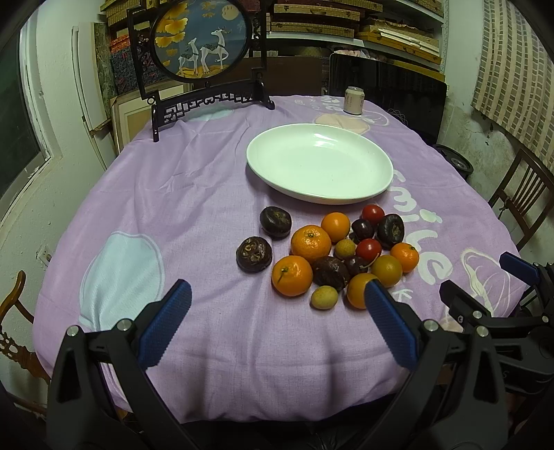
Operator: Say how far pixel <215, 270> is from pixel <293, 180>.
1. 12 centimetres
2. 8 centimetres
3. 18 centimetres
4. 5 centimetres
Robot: 3.
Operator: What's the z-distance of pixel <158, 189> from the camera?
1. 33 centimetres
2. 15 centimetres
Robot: 1.
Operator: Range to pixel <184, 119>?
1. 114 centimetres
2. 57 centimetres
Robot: 2.
